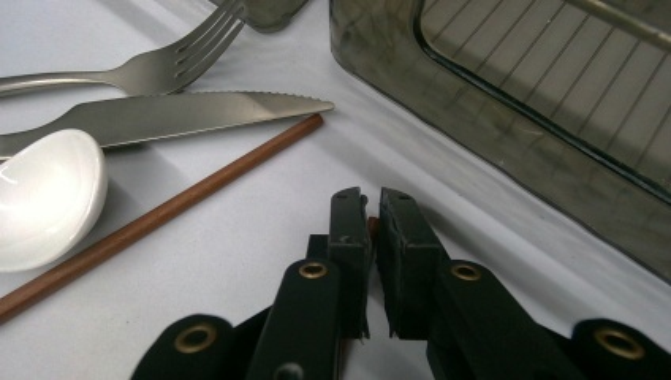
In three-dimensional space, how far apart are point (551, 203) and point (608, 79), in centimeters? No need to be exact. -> Around 6 cm.
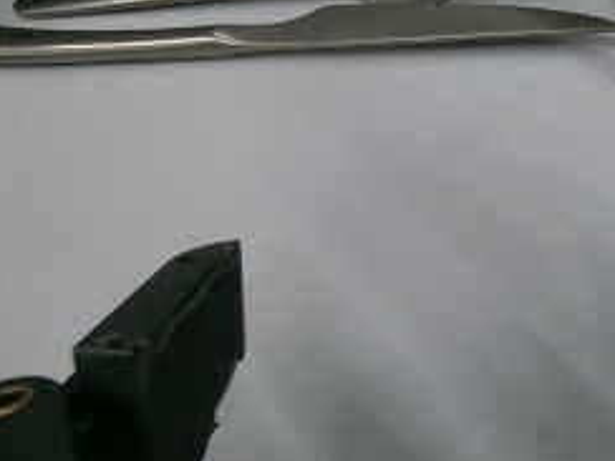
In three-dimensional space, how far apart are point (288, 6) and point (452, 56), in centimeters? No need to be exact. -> Around 6 cm.
